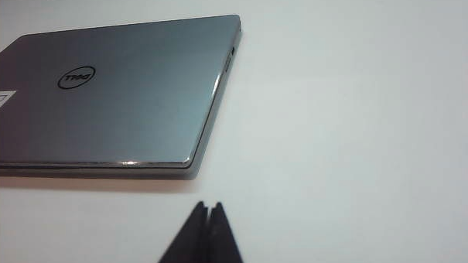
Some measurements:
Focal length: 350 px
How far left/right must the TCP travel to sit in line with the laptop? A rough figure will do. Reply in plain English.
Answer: That's 12cm left.
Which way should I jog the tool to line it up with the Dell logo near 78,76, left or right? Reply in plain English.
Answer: The Dell logo near 78,76? left.
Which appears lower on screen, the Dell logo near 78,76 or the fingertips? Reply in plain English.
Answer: The fingertips are lower in the picture.
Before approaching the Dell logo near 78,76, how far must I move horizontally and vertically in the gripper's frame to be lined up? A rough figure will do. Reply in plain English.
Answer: It's 17cm left and 11cm down.
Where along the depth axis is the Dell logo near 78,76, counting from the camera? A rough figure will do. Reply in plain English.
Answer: Depth: 38cm.
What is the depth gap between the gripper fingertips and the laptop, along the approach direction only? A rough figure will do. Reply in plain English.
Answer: Approx. 21cm.
